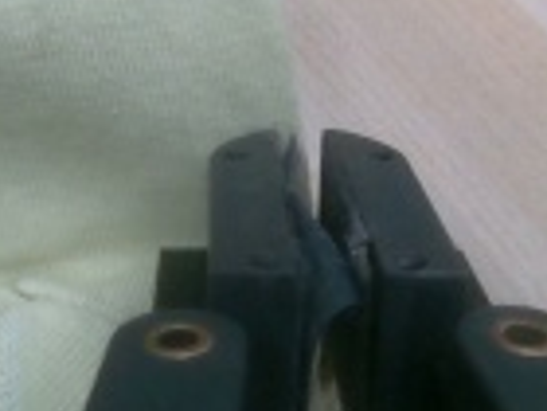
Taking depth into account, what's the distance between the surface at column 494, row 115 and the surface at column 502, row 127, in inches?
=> ~0.1 in
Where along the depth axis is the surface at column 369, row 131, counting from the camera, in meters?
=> The surface at column 369, row 131 sits about 0.141 m away.
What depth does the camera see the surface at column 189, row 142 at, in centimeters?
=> The surface at column 189, row 142 sits about 9.8 cm away.
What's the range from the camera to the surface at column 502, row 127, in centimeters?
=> That's 14.2 cm.
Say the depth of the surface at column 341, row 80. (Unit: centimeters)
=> Its depth is about 14.5 cm.
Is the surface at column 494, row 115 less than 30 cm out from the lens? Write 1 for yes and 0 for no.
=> 1
